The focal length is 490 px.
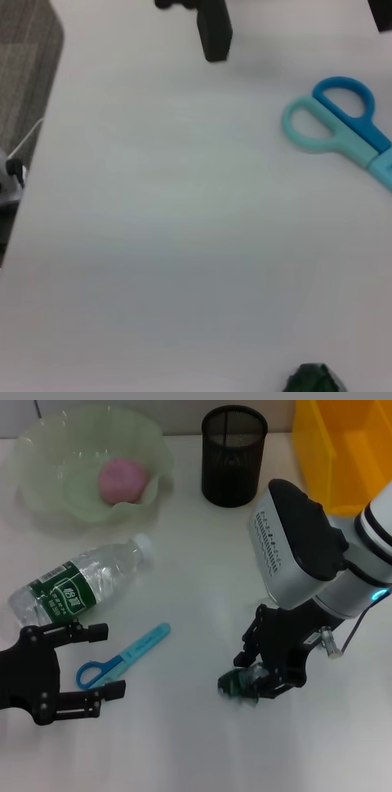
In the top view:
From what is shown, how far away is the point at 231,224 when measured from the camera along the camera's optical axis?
24.7 centimetres

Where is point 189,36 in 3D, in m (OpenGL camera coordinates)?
(-0.004, 0.099, -0.309)

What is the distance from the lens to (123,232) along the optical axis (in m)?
0.251

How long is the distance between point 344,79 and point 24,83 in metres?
1.149

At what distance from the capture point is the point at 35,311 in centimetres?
23.7

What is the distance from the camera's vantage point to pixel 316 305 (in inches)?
8.82

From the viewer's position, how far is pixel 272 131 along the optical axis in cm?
27.0

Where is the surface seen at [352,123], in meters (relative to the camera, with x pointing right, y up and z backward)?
(0.082, 0.038, -0.258)

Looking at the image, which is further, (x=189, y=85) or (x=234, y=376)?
(x=189, y=85)

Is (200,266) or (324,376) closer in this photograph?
(324,376)

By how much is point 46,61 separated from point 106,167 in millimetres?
1138

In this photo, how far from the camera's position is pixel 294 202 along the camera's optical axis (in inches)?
9.79

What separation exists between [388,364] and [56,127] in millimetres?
210

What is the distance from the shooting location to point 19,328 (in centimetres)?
23.4

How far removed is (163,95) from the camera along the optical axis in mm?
289

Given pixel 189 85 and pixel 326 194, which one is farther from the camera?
pixel 189 85

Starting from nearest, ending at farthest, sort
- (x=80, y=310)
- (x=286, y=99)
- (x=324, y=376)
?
(x=324, y=376) → (x=80, y=310) → (x=286, y=99)

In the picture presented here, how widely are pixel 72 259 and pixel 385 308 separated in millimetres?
149

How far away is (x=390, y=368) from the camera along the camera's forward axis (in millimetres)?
209

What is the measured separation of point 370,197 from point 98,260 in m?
0.139

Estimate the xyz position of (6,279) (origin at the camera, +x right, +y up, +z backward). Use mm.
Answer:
(-94, -41, -246)

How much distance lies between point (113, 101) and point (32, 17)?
4.089 feet

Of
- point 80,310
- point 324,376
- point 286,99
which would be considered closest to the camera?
point 324,376
